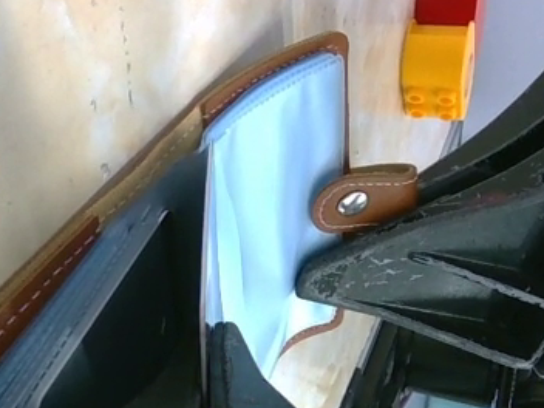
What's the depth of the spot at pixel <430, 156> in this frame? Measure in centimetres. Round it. 53 centimetres
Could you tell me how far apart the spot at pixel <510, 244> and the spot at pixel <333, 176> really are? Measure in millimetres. 57 millimetres
